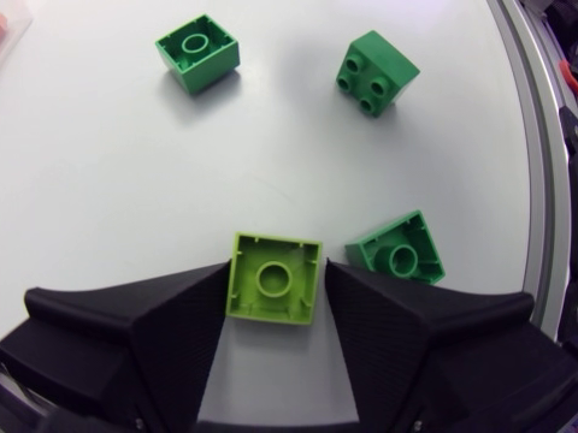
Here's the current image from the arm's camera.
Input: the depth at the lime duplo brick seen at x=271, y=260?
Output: 10.6 cm.
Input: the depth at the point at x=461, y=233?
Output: 12.9 cm.
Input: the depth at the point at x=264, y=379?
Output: 11.1 cm.
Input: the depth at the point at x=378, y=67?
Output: 10.3 cm.
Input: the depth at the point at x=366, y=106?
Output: 12.8 cm.
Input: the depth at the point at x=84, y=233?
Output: 11.1 cm.
